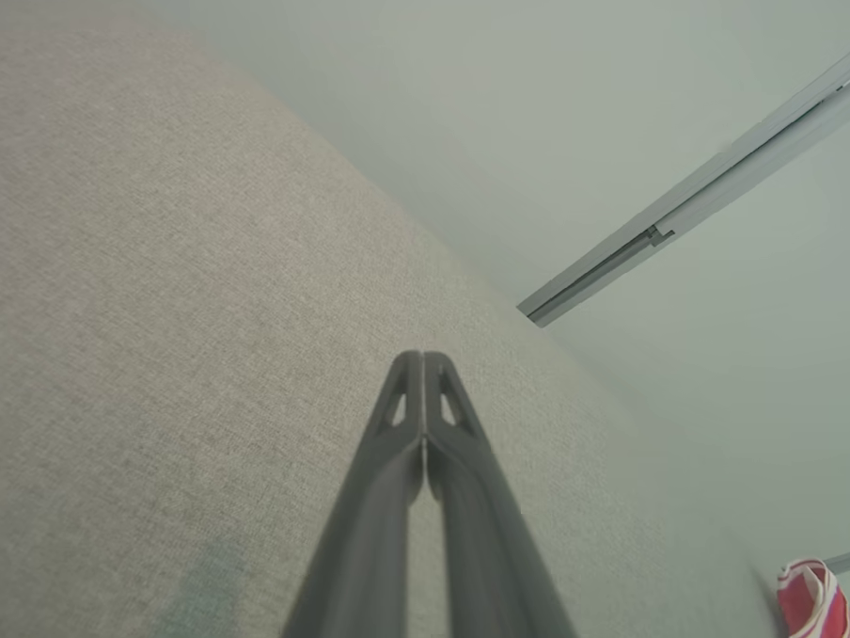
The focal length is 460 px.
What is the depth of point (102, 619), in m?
0.124
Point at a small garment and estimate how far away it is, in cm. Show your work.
Position in the image: (817, 608)
Endpoints: (784, 618), (847, 601)
Span in the image = sqrt((847 - 784)^2 + (618 - 601)^2) = 65 px
Physical span ≈ 5.7 cm
Distance = focal length * physical span / span in the image = 460 * 5.7 / 65 = 40.3 cm
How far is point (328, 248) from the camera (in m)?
0.284
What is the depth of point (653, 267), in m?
0.701
